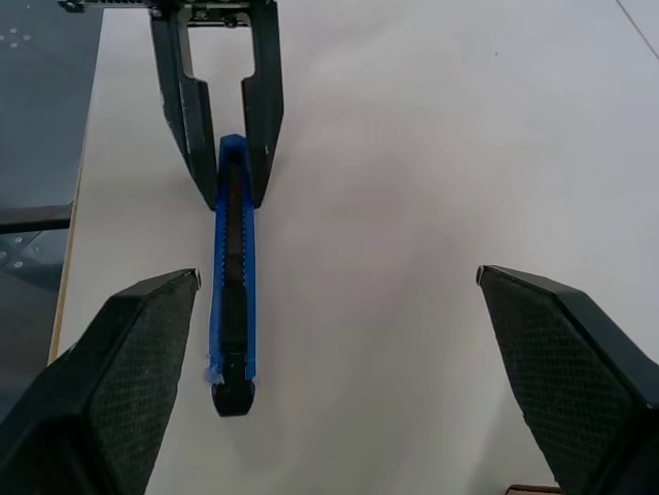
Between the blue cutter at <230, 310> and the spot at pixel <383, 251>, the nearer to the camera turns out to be the blue cutter at <230, 310>.
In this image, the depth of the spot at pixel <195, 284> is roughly 10.4 cm.
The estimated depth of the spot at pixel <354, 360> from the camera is 14.7 cm.
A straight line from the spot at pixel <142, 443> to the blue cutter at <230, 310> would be 7.0 cm long.
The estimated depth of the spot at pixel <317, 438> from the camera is 13.3 cm.
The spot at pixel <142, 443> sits 7.0 cm from the camera.
